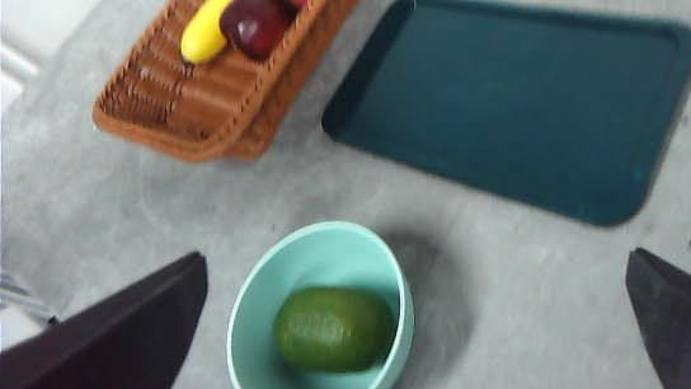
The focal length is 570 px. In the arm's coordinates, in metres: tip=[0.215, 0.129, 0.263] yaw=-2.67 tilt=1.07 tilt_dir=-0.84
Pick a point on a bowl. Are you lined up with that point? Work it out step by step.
Bowl: pixel (261, 317)
Spot straight below the gripper: below the picture
Offset right in the picture ≈ -0.193 m
Offset up in the picture ≈ 0.075 m
Picture right, in the arm's axes = (cos(yaw), sin(yaw)) = (cos(-2.67), sin(-2.67)) = (-0.891, -0.454)
Picture up, in the arm's axes = (-sin(yaw), cos(yaw)) = (0.454, -0.891)
Move = offset right × picture right + offset up × picture up = -0.193 × (-0.891, -0.454) + 0.075 × (0.454, -0.891) = (0.206, 0.021) m
Goal = tip + move = (0.215, 0.129) + (0.206, 0.021) = (0.421, 0.150) m
Length of the move = √(0.206² + 0.021²) = 0.207 m
Lined up (within 0.02 m)? 0.207 ≥ 0.02, so no
